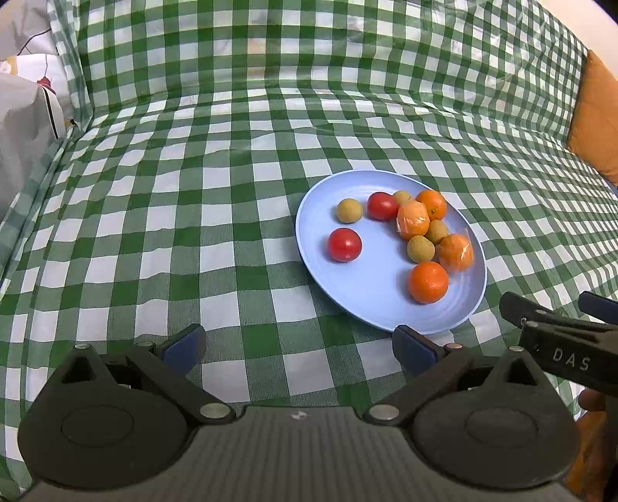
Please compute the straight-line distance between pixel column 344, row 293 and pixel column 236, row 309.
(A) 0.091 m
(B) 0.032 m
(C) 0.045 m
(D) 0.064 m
A
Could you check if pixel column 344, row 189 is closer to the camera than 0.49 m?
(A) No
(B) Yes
B
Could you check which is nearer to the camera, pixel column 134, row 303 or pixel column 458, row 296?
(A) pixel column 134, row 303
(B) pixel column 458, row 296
A
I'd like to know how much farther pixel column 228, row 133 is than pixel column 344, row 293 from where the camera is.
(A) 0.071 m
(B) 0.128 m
B
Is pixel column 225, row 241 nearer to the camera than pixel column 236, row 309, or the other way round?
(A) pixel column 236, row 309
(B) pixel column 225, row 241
A
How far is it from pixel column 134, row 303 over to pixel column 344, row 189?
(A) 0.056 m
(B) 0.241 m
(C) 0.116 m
B
